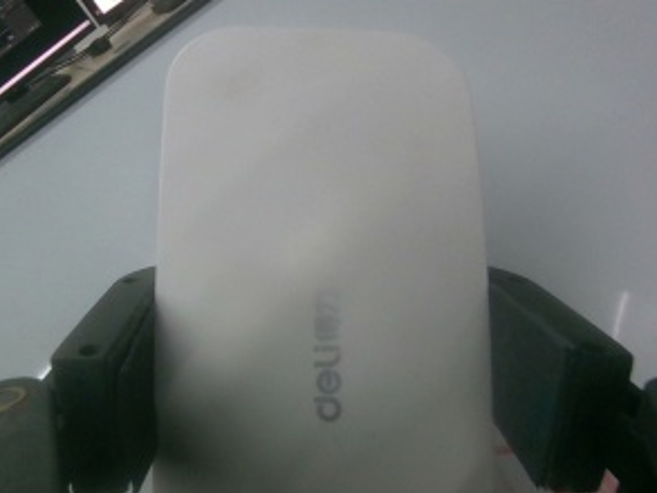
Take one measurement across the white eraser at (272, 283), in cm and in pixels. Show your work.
Actual span ≈ 6.1 cm
Edge pixels: (158, 283), (485, 283)
Span in the image = 485 − 158 = 327 px
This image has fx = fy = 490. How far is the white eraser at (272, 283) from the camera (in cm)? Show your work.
Distance = focal length × actual span ÷ span in the image = 490 × 6.1 ÷ 327 = 9.1 cm
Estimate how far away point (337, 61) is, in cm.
9.5
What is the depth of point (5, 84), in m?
1.524
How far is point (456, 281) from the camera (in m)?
0.091
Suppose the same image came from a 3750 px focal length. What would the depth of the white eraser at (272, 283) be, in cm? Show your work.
Distance = focal length × actual span ÷ span in the image = 3750 × 6.1 ÷ 327 = 70.0 cm
